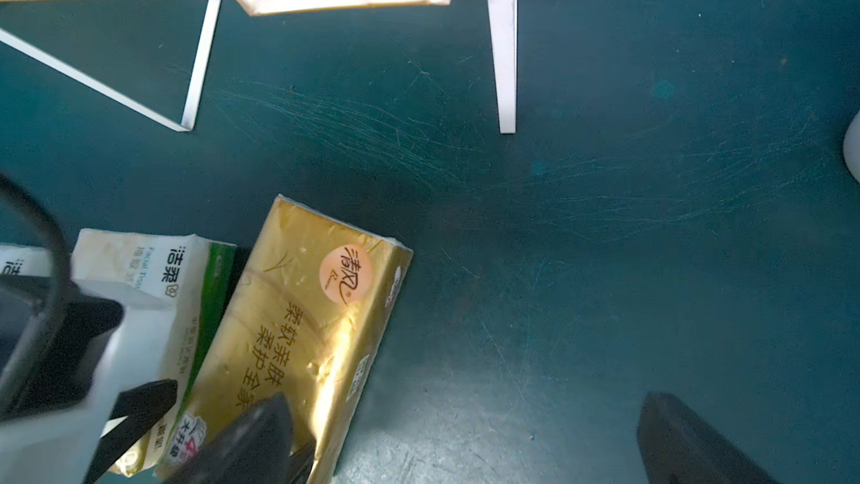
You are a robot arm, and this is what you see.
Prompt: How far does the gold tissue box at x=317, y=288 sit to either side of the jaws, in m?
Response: 0.086 left

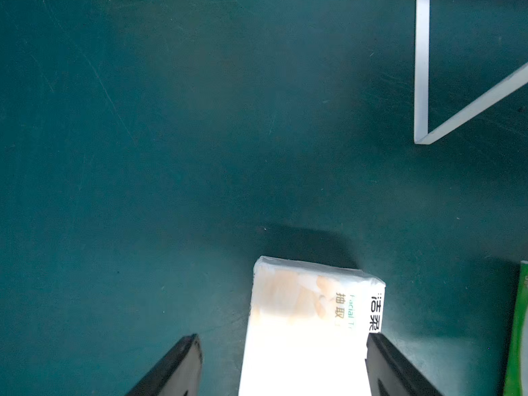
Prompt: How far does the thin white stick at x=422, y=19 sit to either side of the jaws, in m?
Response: 0.127 right

